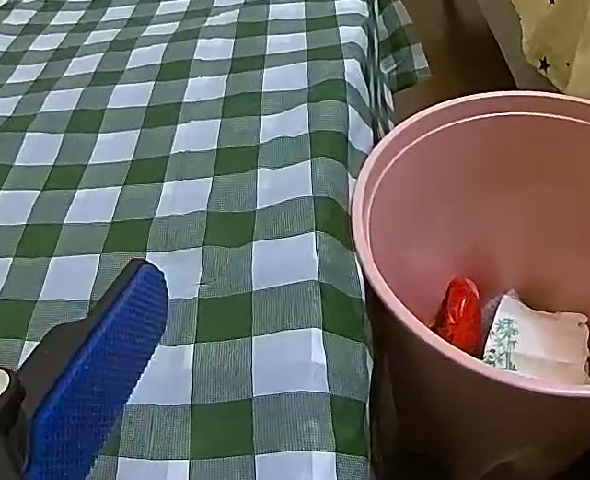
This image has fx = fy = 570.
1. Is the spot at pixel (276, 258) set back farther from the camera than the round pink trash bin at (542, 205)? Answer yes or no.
No.
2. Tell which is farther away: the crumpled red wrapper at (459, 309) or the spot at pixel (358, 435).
The crumpled red wrapper at (459, 309).
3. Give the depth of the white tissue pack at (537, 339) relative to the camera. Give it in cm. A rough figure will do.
44 centimeters.
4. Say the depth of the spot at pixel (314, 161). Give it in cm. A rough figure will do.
33 centimeters.
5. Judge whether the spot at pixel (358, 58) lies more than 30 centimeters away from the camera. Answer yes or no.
Yes.
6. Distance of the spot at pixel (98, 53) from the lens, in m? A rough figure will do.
0.46 meters.
